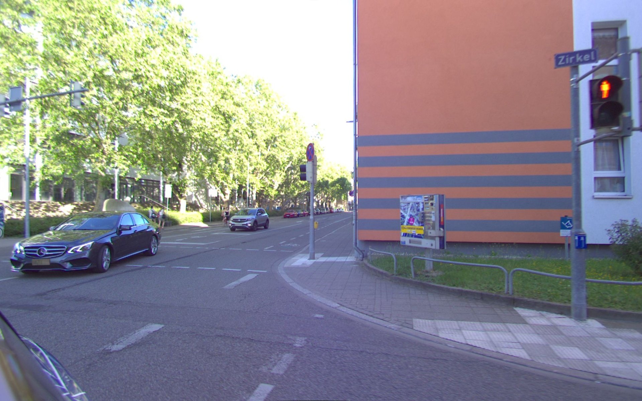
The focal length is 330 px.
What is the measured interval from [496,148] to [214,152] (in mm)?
38773

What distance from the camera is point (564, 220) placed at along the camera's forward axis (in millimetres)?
8273

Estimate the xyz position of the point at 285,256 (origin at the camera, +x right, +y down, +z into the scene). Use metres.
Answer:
(-1.07, 1.93, 11.54)

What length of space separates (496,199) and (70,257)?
10493 mm

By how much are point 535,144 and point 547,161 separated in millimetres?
501

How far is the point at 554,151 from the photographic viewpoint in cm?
835

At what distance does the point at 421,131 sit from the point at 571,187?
12.7 feet

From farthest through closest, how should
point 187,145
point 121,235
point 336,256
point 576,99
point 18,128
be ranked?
point 187,145 → point 18,128 → point 336,256 → point 121,235 → point 576,99

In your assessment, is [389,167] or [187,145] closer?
[389,167]

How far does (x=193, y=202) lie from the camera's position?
49963 millimetres

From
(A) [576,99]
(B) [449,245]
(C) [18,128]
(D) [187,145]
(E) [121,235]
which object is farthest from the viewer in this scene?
(D) [187,145]

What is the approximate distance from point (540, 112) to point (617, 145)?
7.35 ft

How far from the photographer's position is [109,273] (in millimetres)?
8232

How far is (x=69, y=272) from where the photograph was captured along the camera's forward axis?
8.18 m

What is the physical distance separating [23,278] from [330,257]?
7803mm

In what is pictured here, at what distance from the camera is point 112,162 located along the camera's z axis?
2296 centimetres

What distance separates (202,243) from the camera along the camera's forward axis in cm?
1563

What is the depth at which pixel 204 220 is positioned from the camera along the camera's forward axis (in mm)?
35451

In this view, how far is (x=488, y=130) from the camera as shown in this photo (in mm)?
8653

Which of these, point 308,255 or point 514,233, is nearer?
point 514,233

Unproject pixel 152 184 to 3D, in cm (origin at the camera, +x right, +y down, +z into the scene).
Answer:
(-2536, -218, 5182)

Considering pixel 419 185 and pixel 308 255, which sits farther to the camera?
pixel 308 255

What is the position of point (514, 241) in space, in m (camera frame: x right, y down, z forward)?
(5.03, 1.03, 8.48)
